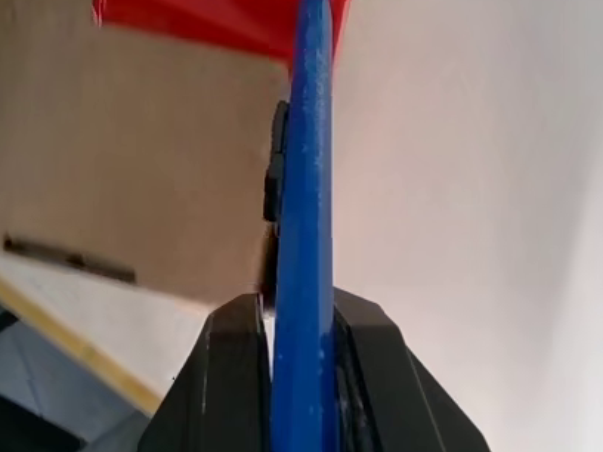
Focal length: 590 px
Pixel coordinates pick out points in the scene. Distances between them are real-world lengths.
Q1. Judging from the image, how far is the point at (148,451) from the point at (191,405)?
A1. 7 mm

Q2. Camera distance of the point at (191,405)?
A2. 63 mm

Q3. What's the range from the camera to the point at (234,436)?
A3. 59 mm

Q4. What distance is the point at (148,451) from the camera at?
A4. 59 mm

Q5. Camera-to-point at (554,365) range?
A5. 203 mm

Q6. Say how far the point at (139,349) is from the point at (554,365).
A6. 153 mm

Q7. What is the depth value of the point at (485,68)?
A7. 204 mm

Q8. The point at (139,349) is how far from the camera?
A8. 228 mm

